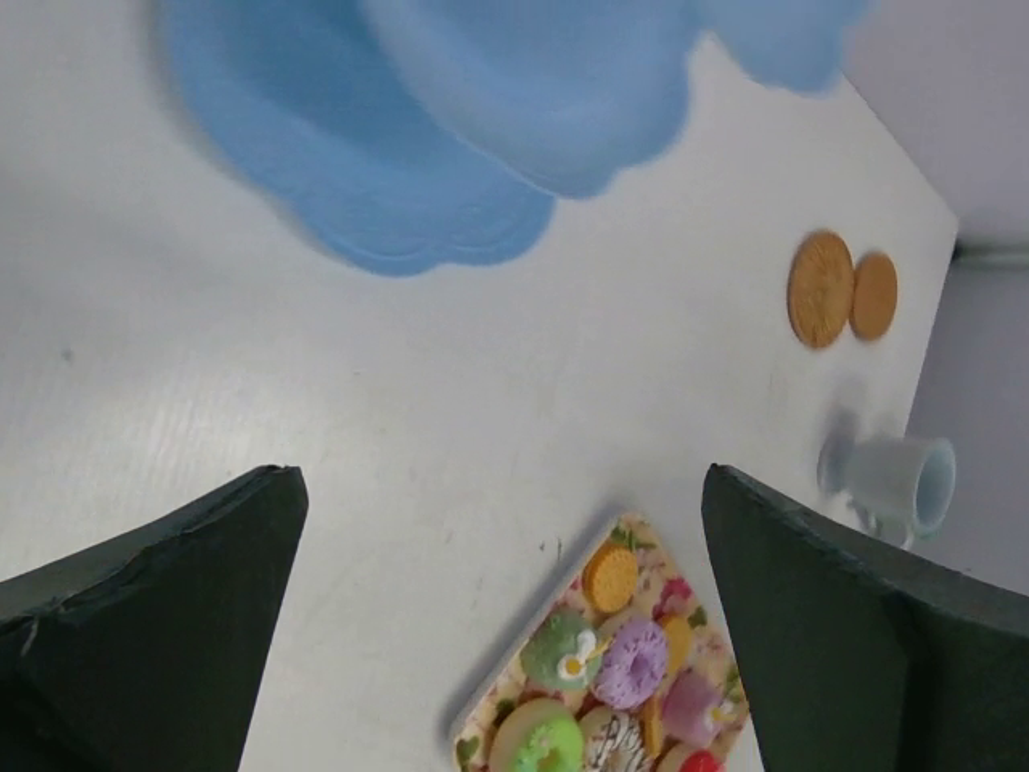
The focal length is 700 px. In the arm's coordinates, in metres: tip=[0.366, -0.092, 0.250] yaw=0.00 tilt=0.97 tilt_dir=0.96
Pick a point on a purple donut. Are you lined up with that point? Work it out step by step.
Purple donut: at (629, 676)
Spot straight below the gripper: (186, 381)
Error right in the picture ≈ 0.274 m
Error up in the picture ≈ -0.227 m
Picture right, in the arm's axes = (cos(yaw), sin(yaw)) = (cos(0.00), sin(0.00)) = (1.000, 0.000)
Picture up, in the arm's axes = (-sin(yaw), cos(yaw)) = (0.000, 1.000)
Move = error right × picture right + error up × picture up = 0.274 × (1.000, 0.000) + (-0.227) × (0.000, 1.000) = (0.274, -0.227) m
Target = tip + move = (0.366, -0.092) + (0.274, -0.227) = (0.640, -0.319) m
Distance to move = √(0.274² + (-0.227)²) = 0.356 m
Lined up (within 0.02 m)? 0.356 ≥ 0.02, so no
